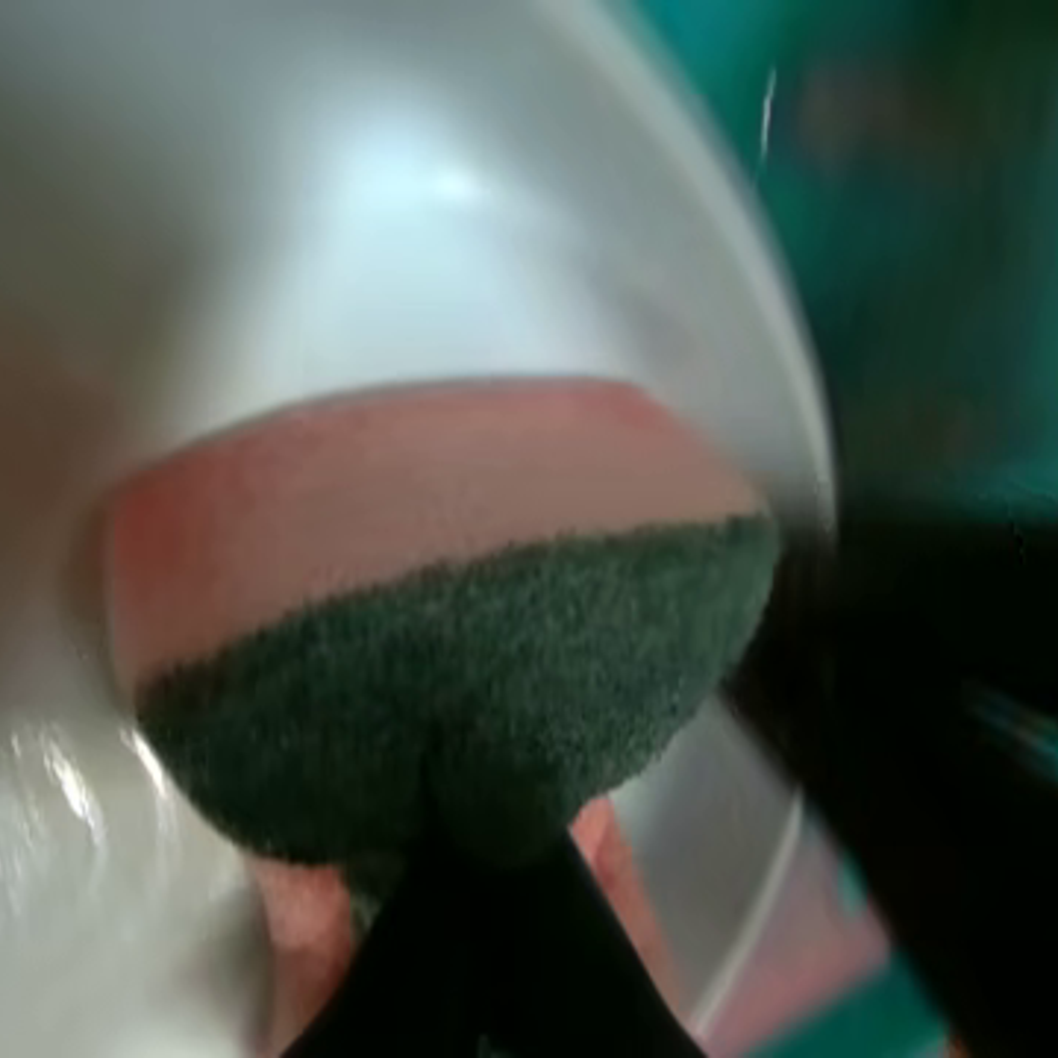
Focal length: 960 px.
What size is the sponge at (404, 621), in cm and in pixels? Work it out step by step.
True size: about 5.9 cm
Endpoints: (113, 621), (753, 621)
Apparent size = 753 - 113 = 640 px
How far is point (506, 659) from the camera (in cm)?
8.0
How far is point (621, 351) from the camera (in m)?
0.101
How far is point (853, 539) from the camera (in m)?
0.103
